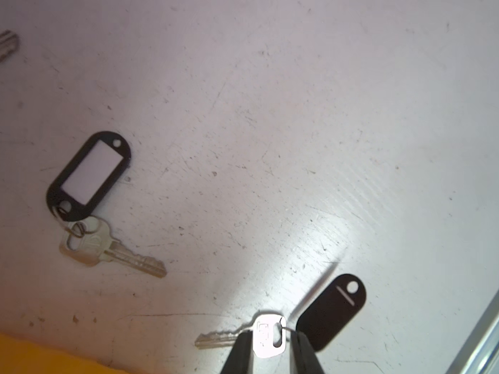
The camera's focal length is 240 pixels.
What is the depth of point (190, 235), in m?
0.134
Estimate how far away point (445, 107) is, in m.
0.156
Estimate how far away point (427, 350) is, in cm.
16.7
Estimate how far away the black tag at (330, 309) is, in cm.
15.8
